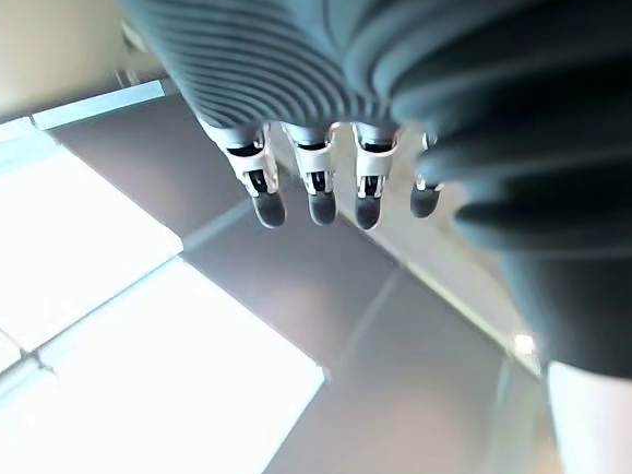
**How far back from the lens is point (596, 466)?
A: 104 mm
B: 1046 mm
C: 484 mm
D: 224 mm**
A

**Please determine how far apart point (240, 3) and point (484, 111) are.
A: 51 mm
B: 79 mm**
A

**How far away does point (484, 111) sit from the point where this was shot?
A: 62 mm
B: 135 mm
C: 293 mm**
A

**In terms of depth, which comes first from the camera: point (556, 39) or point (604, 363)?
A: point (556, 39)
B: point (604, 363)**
A

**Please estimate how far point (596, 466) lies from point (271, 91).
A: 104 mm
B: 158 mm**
B

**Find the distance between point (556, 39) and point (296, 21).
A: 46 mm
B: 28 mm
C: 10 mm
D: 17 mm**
A

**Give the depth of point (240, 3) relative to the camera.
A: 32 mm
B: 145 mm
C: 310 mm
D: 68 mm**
D

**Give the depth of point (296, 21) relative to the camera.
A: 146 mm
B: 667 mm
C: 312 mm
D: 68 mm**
D

